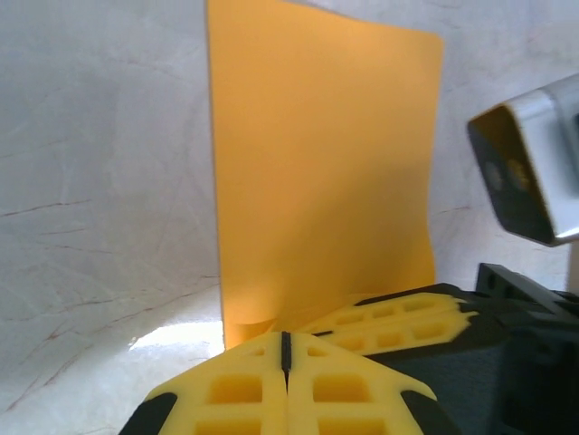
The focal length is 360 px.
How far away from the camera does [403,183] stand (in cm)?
14.2

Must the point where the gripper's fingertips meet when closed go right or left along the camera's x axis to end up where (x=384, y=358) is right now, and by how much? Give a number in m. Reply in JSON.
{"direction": "right", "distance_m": 0.025}

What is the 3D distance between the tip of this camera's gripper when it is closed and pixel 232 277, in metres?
0.03

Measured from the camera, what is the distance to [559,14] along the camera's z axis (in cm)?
17.8

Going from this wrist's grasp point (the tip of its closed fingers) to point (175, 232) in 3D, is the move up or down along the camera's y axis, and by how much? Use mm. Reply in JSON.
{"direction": "up", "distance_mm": 31}

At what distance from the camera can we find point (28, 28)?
2.80 inches

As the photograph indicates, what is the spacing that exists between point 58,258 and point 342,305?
0.10 metres

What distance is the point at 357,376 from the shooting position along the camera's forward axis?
0.07m

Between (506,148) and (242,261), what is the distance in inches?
3.42

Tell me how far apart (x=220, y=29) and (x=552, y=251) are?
0.853 ft

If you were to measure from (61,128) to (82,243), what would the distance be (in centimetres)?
2.7

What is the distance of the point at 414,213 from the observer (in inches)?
5.93

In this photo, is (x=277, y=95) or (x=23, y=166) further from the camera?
(x=277, y=95)

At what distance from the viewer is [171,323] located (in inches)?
4.02

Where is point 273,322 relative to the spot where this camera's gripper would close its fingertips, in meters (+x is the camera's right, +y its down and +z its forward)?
(-0.004, 0.000, 0.029)

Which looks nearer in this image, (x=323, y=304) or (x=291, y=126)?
(x=291, y=126)

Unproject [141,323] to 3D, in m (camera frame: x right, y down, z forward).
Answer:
(-0.039, 0.029, 0.097)

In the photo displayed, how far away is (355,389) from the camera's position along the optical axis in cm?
7.1

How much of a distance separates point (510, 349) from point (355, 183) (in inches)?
2.70

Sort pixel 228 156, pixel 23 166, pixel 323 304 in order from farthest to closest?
pixel 323 304 > pixel 228 156 > pixel 23 166

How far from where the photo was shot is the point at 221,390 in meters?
0.07

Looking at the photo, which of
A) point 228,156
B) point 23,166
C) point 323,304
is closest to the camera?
point 23,166

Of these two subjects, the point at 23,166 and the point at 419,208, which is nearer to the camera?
the point at 23,166

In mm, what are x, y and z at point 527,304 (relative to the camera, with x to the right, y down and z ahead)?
(71, 25, 103)

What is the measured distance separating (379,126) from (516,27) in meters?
0.10

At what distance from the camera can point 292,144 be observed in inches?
4.36

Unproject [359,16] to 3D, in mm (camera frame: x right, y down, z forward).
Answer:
(24, -65, 113)
